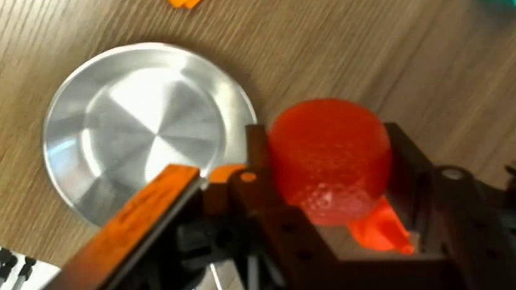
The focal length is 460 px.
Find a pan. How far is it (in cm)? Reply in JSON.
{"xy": [144, 118], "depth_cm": 31.0}
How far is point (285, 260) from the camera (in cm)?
8.6
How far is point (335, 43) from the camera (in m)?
0.311
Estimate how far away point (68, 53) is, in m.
0.295
